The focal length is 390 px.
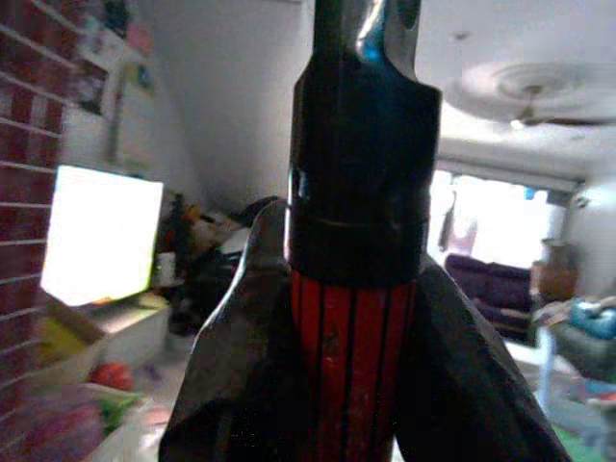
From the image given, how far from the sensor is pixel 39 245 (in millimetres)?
525

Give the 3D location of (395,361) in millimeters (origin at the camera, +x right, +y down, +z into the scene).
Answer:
(13, 20, 62)

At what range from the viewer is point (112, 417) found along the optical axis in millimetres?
933

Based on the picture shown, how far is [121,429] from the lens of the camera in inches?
35.81

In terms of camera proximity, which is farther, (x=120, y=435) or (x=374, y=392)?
(x=120, y=435)

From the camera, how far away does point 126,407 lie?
0.974 metres

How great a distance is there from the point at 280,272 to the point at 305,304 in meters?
0.010

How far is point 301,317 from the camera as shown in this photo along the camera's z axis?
0.063 meters

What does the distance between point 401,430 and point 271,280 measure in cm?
3.3

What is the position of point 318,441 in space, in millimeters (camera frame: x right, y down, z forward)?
(1, 35, 65)

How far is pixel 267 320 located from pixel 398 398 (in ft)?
0.087

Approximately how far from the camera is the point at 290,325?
6.3 centimetres

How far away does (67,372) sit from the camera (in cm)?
91.8

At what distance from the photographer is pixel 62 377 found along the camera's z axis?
0.906 meters

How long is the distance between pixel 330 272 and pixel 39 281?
0.605 m

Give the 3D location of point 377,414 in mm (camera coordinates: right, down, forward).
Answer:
(11, 29, 62)

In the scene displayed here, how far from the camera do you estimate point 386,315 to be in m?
0.059

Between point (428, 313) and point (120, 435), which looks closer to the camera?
point (428, 313)
